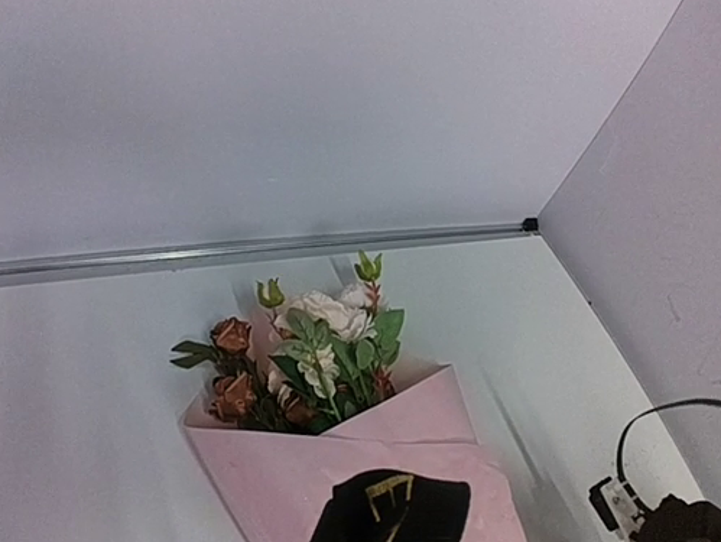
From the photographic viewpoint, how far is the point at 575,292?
78.1cm

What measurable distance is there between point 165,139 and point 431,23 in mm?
308

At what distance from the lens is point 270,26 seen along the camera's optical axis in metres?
0.420

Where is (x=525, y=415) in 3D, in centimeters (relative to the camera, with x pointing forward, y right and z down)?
(58.3, 20.8, 18.3)

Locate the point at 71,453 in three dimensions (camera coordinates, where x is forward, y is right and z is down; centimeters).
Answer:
(38.6, -27.1, 17.1)

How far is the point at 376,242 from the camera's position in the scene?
0.717m

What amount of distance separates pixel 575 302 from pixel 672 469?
317 millimetres

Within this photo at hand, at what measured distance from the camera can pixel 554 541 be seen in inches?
18.73

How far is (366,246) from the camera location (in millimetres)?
699

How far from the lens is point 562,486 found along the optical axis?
52.9 centimetres

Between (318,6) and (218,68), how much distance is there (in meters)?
0.113

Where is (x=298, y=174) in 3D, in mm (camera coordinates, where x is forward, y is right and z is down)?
(587, -76, -117)

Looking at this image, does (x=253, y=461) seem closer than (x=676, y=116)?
Yes

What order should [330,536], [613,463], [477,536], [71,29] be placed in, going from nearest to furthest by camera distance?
1. [330,536]
2. [71,29]
3. [477,536]
4. [613,463]

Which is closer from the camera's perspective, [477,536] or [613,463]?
[477,536]

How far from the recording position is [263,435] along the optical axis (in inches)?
16.00

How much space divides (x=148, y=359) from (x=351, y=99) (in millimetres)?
359

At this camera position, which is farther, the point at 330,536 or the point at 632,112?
the point at 632,112

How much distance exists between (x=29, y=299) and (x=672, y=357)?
2.936ft

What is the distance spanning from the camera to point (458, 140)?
652 millimetres

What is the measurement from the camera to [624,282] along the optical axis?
0.744 meters

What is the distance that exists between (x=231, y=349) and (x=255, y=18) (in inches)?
12.75

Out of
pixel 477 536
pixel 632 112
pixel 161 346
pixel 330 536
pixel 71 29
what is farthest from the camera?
pixel 632 112
